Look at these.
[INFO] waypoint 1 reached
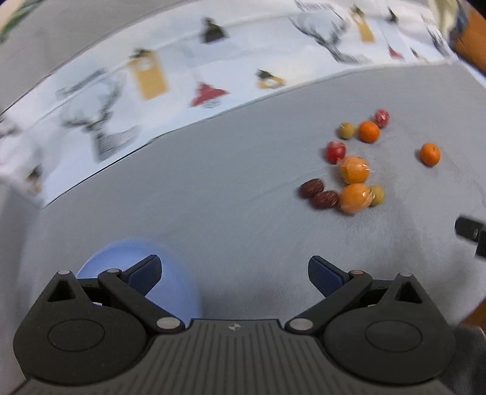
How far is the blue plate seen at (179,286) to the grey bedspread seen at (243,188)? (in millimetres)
148 millimetres.
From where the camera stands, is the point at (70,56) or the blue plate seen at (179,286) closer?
The blue plate seen at (179,286).
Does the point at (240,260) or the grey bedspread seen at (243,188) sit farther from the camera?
The grey bedspread seen at (243,188).
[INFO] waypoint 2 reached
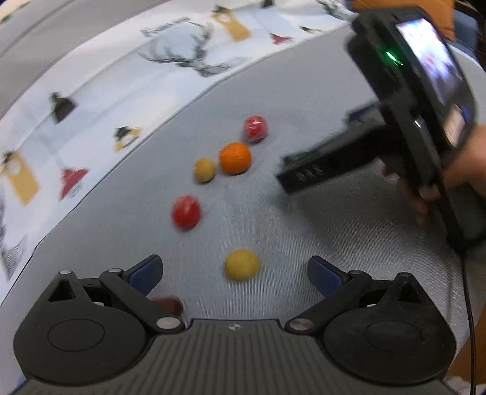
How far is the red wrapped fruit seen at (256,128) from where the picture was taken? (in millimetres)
255 millimetres.
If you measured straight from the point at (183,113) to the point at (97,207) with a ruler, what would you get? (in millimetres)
212 millimetres.
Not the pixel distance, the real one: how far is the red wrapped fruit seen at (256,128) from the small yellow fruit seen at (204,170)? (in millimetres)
78 millimetres.
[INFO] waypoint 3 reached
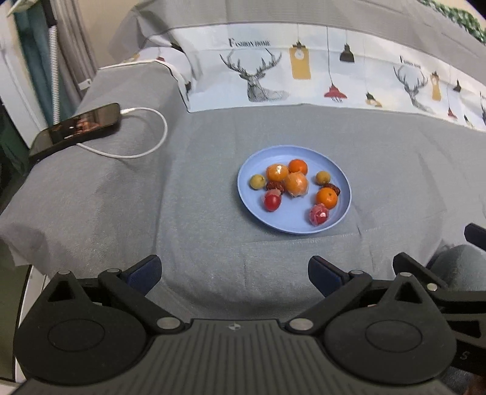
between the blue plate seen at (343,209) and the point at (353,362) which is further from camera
The blue plate seen at (343,209).
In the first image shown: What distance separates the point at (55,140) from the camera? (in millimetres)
396 millimetres.
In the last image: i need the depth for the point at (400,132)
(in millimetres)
501 millimetres.
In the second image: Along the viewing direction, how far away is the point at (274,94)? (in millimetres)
318 millimetres.
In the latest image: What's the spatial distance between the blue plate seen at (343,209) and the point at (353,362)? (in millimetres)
339 millimetres.
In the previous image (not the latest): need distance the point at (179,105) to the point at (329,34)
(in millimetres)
482 millimetres.
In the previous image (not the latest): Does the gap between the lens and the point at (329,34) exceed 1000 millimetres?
No.
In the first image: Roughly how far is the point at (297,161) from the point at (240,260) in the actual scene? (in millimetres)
160 millimetres.
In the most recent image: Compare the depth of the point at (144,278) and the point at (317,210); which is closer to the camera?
The point at (144,278).
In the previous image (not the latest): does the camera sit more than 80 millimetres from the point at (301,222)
Yes.
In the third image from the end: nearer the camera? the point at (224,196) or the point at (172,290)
The point at (172,290).
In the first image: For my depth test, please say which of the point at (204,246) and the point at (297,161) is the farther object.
The point at (297,161).
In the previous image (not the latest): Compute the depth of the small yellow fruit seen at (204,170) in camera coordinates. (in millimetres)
245 millimetres.
